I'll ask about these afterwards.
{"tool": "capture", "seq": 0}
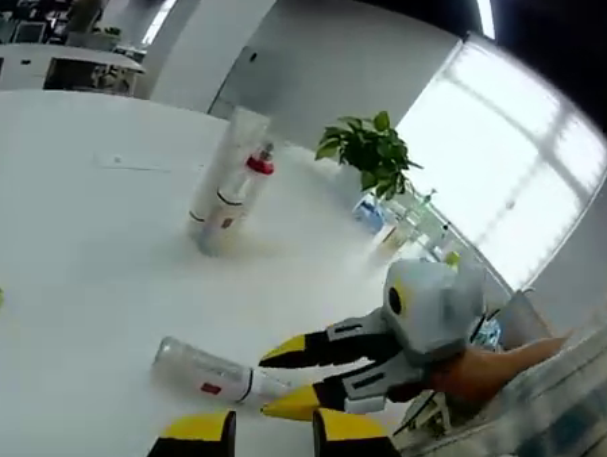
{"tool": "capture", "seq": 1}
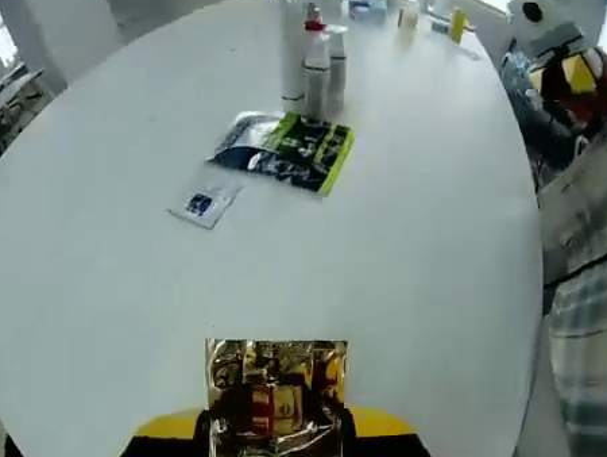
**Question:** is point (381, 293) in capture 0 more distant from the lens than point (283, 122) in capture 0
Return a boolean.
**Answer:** False

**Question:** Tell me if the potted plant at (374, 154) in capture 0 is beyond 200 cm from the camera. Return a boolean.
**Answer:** False

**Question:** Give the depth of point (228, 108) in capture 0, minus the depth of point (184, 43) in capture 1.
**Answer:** 267.6 cm.

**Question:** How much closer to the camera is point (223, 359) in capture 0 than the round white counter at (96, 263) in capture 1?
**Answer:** 4.1 cm.

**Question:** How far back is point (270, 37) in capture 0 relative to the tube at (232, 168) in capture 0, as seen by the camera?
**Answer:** 261.7 cm.

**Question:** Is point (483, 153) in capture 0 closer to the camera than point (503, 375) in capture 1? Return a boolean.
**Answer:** False

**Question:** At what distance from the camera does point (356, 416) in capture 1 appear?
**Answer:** 8.6 cm.

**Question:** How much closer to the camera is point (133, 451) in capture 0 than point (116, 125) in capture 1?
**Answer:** 26.9 cm.

